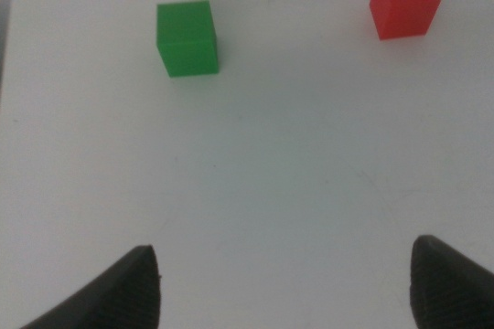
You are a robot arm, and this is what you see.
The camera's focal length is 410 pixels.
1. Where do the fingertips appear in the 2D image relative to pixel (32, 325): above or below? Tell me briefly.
In the 2D image, the fingertips are above pixel (32, 325).
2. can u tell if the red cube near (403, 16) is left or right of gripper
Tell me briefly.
The red cube near (403, 16) lies to the gripper's right.
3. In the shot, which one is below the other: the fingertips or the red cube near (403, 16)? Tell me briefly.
In the shot, the fingertips are below the red cube near (403, 16).
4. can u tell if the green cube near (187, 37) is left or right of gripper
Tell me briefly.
The green cube near (187, 37) lies to the gripper's left.
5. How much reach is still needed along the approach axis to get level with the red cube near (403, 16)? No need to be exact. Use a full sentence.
The along-axis distance from the fingertips to the red cube near (403, 16) works out to 34cm.
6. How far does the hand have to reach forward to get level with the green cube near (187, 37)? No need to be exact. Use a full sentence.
Along the gripper's pointing direction, the green cube near (187, 37) lies ahead of the fingertips by 30cm.
